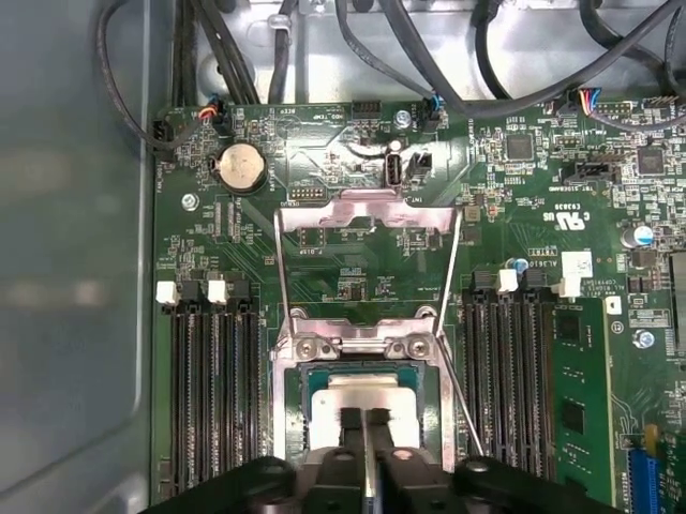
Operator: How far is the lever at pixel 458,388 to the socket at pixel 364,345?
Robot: Approximately 4.3 centimeters
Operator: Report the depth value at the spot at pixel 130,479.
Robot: Approximately 16.6 centimeters
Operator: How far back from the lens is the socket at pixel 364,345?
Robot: Approximately 17.6 centimeters
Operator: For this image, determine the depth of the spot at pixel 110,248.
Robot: Approximately 15.8 centimeters
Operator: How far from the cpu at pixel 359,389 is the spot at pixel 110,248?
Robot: Approximately 10.9 centimeters
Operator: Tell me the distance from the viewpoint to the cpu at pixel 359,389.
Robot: Approximately 16.8 centimeters
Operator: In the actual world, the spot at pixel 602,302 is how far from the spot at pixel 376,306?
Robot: Approximately 8.4 centimeters
